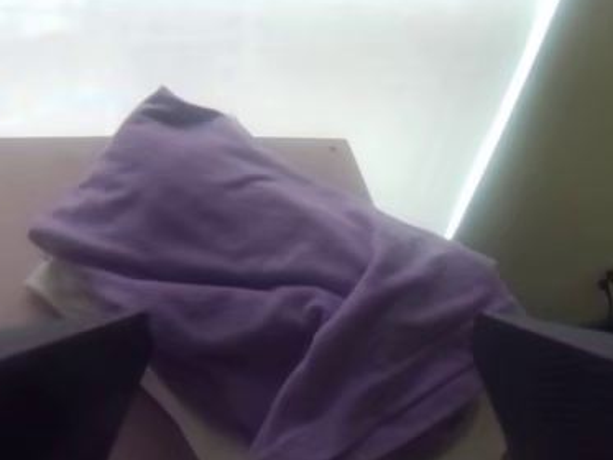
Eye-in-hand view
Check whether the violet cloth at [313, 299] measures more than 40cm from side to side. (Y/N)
N.
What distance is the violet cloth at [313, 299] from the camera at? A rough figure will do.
28cm.
